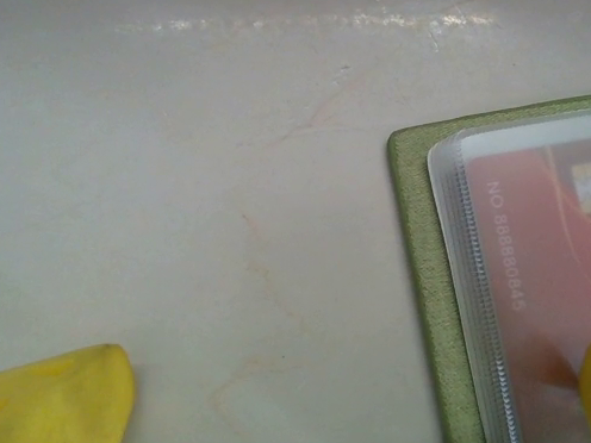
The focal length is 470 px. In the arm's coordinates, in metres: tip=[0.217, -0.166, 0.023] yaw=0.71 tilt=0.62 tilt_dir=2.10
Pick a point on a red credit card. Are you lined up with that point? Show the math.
Red credit card: pixel (585, 254)
Spot straight below the gripper: (349, 358)
Error right in the image ≈ 0.050 m
Error up in the image ≈ 0.022 m
Image right, in the arm's axes = (cos(yaw), sin(yaw)) = (cos(0.71), sin(0.71)) = (0.758, 0.652)
Image up, in the arm's axes = (-sin(yaw), cos(yaw)) = (-0.652, 0.758)
Move = error right * image right + error up * image up = 0.050 * (0.758, 0.652) + 0.022 * (-0.652, 0.758) = (0.024, 0.049) m
Goal = tip + move = (0.217, -0.166) + (0.024, 0.049) = (0.241, -0.117) m
Distance to move = sqrt(0.024^2 + 0.049^2) = 0.055 m
Lined up (within 0.02 m)? 0.055 >= 0.02, so no
